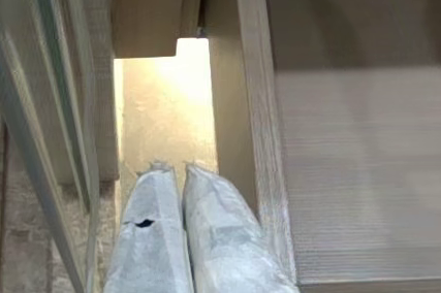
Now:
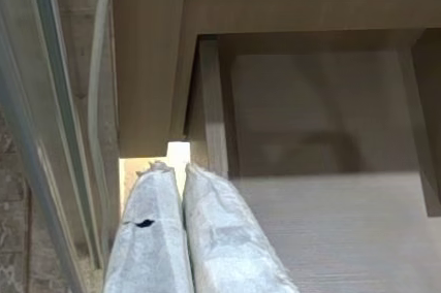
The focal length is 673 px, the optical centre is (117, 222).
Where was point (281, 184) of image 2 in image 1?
[332, 79]
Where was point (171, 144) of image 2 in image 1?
[182, 43]
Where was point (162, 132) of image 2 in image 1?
[171, 22]
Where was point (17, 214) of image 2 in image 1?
out of view
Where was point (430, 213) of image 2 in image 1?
out of view
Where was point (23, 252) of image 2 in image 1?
out of view
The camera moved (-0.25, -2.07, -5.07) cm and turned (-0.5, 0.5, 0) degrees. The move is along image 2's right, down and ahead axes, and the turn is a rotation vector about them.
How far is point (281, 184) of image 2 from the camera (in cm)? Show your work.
In image 1: (332, 79)
Lens distortion: small
Corrected for the turn = (332, 79) rotated by (0.5, -0.5, 0) degrees = (326, 73)
Shift in y = 73 - 184 = -111 px
Pixels from centre = 73 - 222 = -149 px
Depth = (focal length × move down - pixels from centre × move ahead) / shift = (673 × (-2.07) - (-149) × (-5.07)) / (-111) = (-1393.11 - 755.43) / (-111) = -2148.54 / (-111) = 19.4 cm
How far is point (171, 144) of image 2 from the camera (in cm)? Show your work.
In image 1: (182, 43)
Lens distortion: small
Corrected for the turn = (182, 43) rotated by (0.5, -0.5, 0) degrees = (176, 37)
Shift in y = 37 - 144 = -107 px
Pixels from centre = 37 - 222 = -185 px
Depth = (focal length × move down - pixels from centre × move ahead) / shift = (673 × (-2.07) - (-185) × (-5.07)) / (-107) = (-1393.11 - 937.95) / (-107) = -2331.06 / (-107) = 21.8 cm
